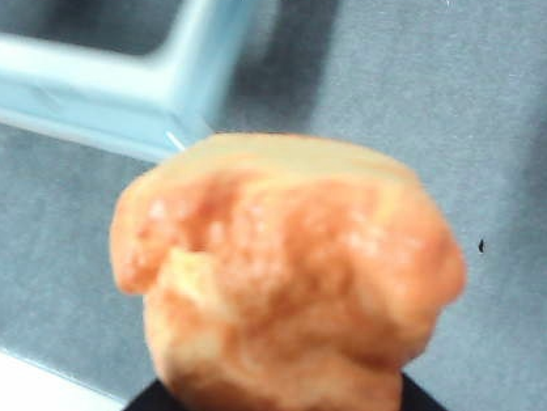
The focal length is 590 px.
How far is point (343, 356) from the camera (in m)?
0.076
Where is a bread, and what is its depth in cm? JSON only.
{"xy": [288, 303], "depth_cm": 7.4}
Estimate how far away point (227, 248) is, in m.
0.076
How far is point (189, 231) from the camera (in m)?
0.078
